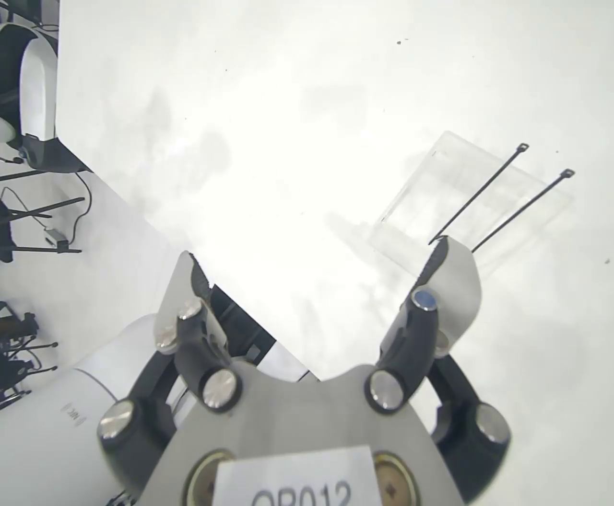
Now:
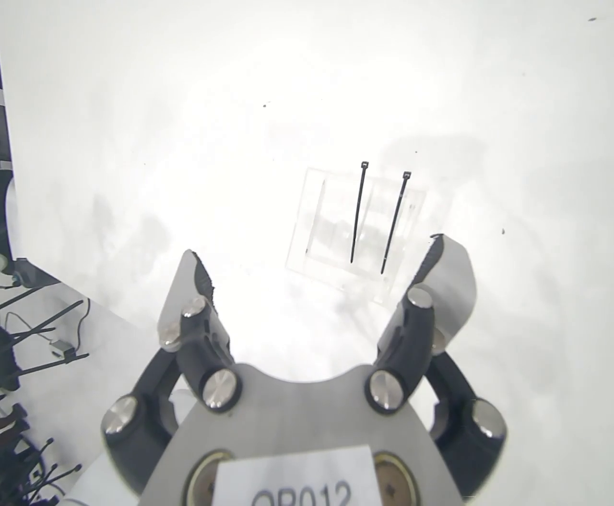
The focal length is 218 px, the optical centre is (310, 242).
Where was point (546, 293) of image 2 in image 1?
out of view
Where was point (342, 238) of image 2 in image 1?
[428, 217]
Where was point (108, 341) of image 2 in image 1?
[103, 244]
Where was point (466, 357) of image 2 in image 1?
[504, 360]
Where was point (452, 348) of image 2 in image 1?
[494, 349]
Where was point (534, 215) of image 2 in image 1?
out of view
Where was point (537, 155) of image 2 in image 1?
out of view
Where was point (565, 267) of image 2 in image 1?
out of view
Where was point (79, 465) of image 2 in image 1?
[56, 342]
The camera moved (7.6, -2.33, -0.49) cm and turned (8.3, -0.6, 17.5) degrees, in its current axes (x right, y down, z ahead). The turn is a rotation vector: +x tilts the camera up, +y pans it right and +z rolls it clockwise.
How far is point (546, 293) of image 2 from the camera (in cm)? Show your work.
Match in image 1: out of view, so can't triangulate
Estimated depth ≈ 16.8 cm
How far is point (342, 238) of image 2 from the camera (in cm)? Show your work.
Match in image 1: (428, 217)
Lens distortion: small
Corrected for the turn = (428, 217) rotated by (-8.3, 0.6, -17.5) degrees = (421, 214)
Shift in x = 421 - 342 = 79 px
Pixels from centre = 421 - 310 = 111 px
Depth = (focal length × move right - pixels from centre × move ahead) / shift = (218 × 7.6 - 111 × (-0.49)) / 79 = (1656.8 - (-54.39)) / 79 = 1711.19 / 79 = 21.7 cm
